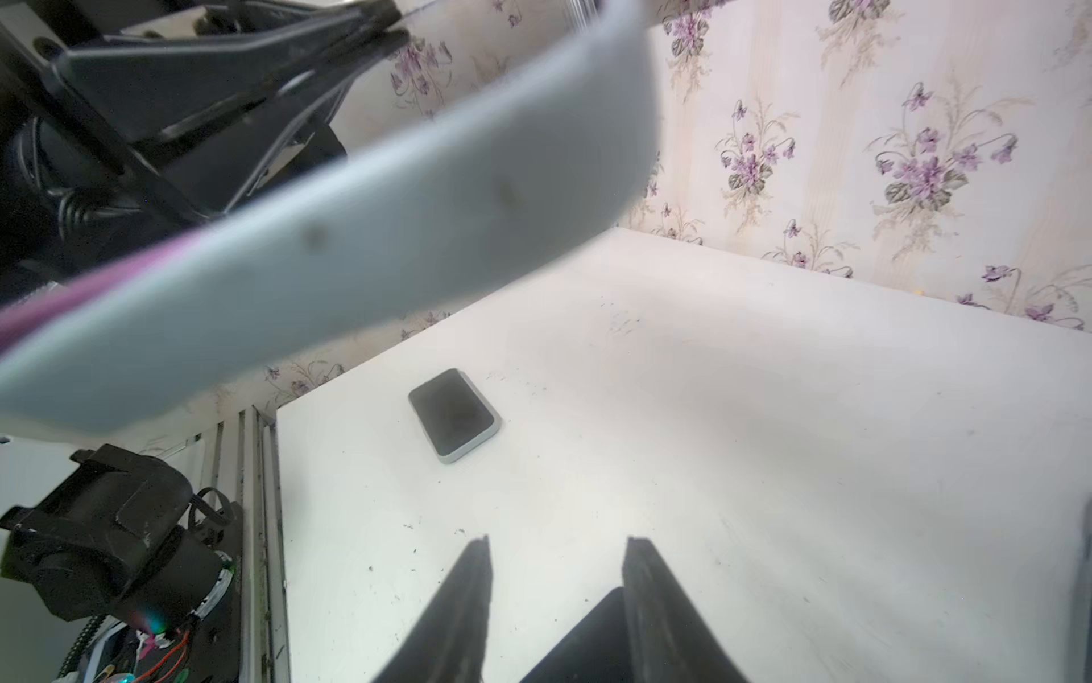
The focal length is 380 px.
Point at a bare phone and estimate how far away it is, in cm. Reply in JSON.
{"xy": [460, 420], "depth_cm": 44.8}
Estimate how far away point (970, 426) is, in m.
0.316
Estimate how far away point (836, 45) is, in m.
0.466
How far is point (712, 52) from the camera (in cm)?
58.6
